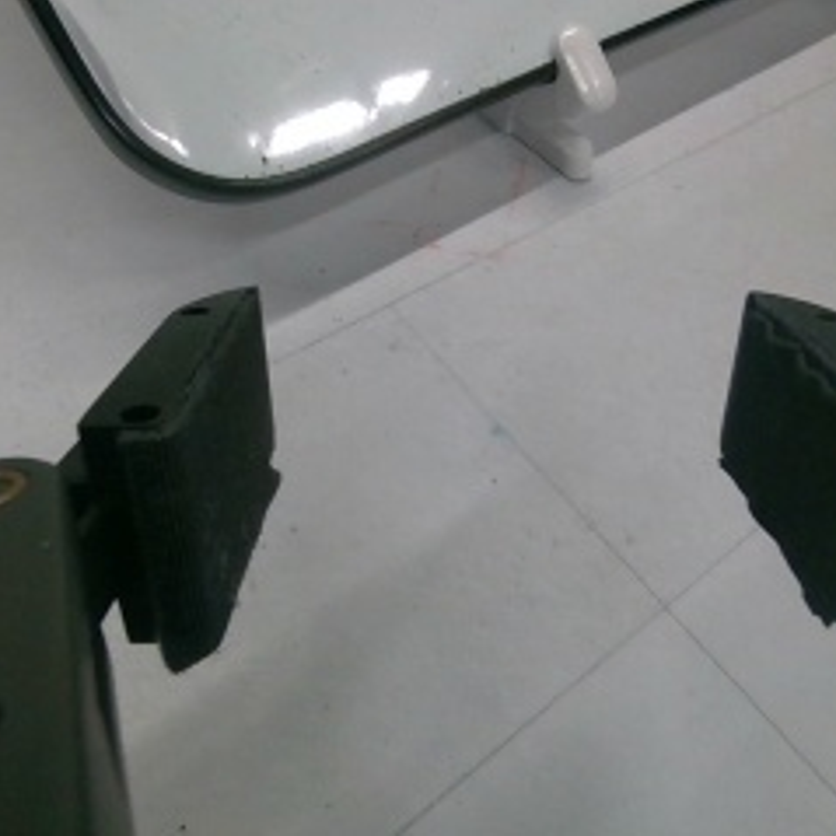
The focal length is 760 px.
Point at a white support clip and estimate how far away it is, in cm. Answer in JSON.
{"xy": [540, 113], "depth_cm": 20.9}
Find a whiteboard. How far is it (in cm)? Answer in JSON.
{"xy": [246, 92], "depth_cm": 15.7}
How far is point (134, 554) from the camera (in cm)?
8.0
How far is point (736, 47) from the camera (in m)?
0.26
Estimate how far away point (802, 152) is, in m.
0.23
